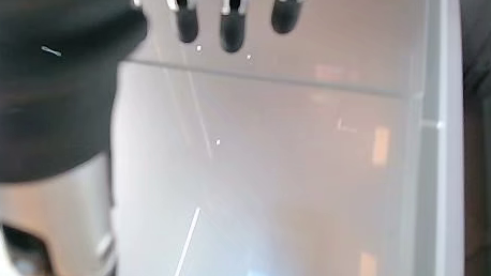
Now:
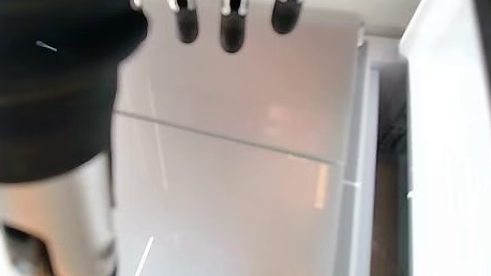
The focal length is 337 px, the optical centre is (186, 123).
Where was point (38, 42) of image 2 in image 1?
on the gripper
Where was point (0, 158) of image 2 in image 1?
on the gripper
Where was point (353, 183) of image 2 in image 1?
[435, 123]
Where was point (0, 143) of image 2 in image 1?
on the gripper
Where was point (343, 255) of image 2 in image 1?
[426, 215]
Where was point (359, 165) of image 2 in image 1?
[441, 99]
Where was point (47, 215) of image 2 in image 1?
on the gripper
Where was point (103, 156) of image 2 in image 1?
on the gripper
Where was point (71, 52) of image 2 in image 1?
on the gripper
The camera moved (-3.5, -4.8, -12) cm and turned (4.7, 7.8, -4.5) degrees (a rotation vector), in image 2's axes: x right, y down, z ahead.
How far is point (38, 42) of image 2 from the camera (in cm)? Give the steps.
Same point in image 1: it moves with the camera, so can't triangulate
Depth by eye ≈ 5.5 cm
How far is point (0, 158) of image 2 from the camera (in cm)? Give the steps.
Same point in image 1: it moves with the camera, so can't triangulate
Depth by eye ≈ 6.0 cm
